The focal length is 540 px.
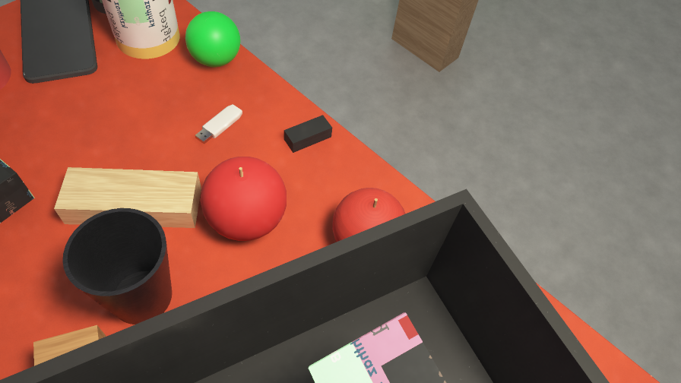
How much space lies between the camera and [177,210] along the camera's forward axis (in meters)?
0.45

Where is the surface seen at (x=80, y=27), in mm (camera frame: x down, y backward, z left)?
(-180, -591, 285)

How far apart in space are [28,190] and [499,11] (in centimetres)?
198.7

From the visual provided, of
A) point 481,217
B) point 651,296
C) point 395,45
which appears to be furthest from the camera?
point 395,45

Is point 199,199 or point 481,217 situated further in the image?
point 199,199

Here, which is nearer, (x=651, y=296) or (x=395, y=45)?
(x=651, y=296)

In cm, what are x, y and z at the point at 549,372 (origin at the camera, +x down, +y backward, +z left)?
(11.5, -34.1, -13.3)

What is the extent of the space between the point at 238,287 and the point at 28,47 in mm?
422

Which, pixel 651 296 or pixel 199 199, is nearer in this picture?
pixel 199 199

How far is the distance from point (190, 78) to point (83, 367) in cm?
35.5

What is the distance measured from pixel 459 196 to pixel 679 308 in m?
1.39

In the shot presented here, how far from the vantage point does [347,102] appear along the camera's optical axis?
1.76m

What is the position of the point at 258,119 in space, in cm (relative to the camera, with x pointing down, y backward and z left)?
(-7.3, -55.0, 8.4)

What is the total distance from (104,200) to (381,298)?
247 millimetres

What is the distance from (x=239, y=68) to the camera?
58.8 centimetres

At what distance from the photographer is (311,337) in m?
0.43

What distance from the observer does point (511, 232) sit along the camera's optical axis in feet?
5.04

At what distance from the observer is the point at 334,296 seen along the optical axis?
0.40 m

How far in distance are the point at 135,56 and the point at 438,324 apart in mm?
421

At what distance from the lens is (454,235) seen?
393 mm

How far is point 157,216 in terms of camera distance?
0.46 meters

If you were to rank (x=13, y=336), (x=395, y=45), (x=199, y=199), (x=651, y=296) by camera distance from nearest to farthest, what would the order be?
(x=13, y=336) → (x=199, y=199) → (x=651, y=296) → (x=395, y=45)

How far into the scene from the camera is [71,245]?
0.37m
